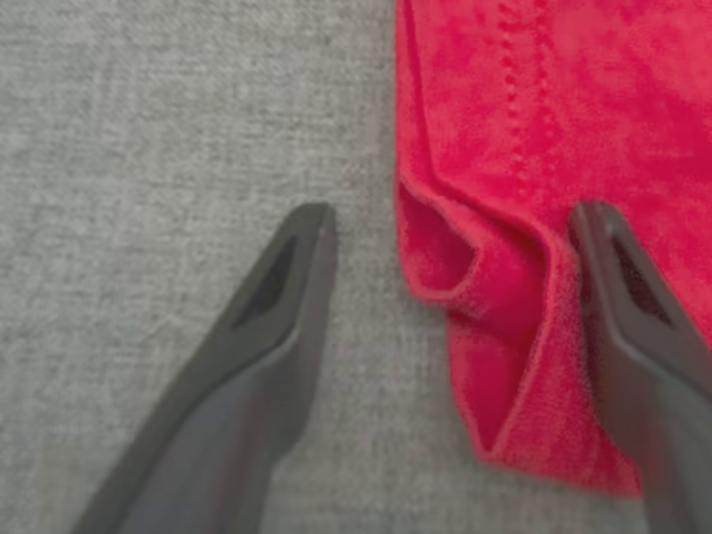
farther item, pixel x=150, y=516 vs pixel x=275, y=493: pixel x=275, y=493
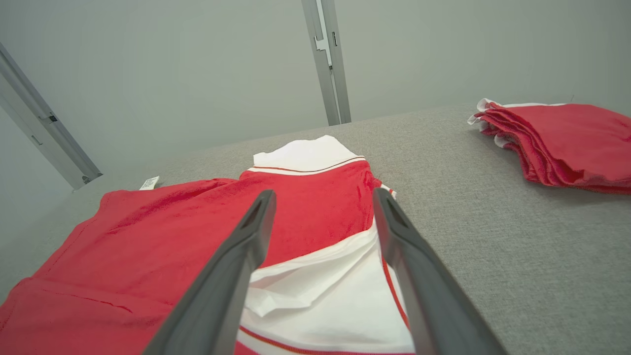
farther item, pixel x=94, y=49 vs pixel x=78, y=273: pixel x=94, y=49
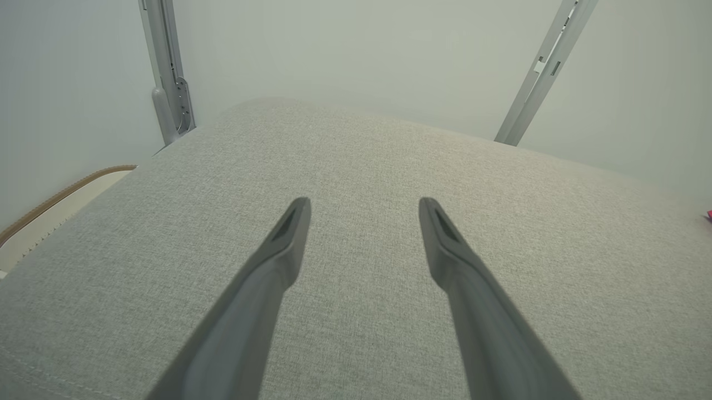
farther item, pixel x=188, y=119 vs pixel x=575, y=85: pixel x=188, y=119
